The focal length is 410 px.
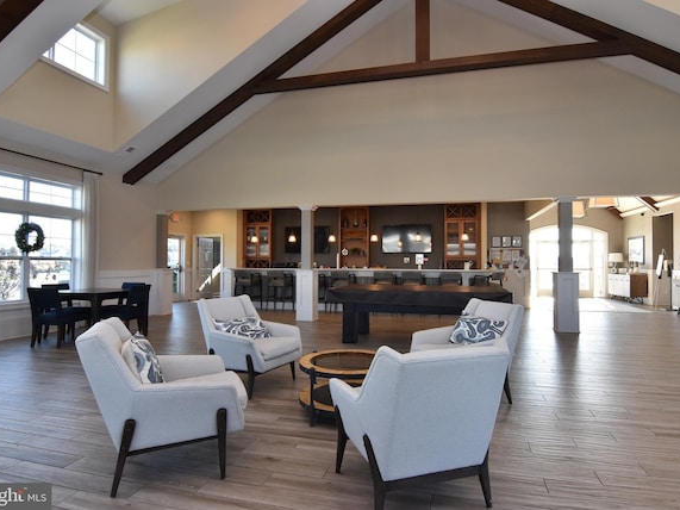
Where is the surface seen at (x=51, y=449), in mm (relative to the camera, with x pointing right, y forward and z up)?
(-1918, 2776, -1297)

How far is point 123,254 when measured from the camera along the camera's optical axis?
8680mm

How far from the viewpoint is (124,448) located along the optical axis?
2.30 metres

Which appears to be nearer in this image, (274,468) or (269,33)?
(274,468)

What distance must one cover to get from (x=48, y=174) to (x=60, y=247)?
128 centimetres

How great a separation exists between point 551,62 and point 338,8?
3730 mm

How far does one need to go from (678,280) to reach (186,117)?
11.6m

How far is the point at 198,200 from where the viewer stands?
929cm

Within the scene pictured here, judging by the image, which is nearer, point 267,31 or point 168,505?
point 168,505

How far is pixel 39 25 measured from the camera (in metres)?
4.99

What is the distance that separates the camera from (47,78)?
627 centimetres

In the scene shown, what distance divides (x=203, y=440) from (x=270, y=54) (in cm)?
650

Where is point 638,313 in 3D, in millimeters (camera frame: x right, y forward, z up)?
(7000, 9403, -1381)

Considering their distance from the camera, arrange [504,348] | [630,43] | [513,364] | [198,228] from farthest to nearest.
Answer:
1. [198,228]
2. [630,43]
3. [513,364]
4. [504,348]

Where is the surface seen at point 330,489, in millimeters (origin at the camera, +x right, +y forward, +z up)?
(-52, 2291, -1309)

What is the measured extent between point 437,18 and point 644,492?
8.00 metres

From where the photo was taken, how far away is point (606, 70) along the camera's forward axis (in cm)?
697

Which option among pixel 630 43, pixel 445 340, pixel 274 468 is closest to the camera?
pixel 274 468

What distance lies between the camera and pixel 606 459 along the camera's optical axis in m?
2.58

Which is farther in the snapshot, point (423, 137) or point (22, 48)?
point (423, 137)

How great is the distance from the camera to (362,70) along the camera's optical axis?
7032 millimetres

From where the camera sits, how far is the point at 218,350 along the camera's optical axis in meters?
4.00

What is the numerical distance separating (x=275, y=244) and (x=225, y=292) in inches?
114
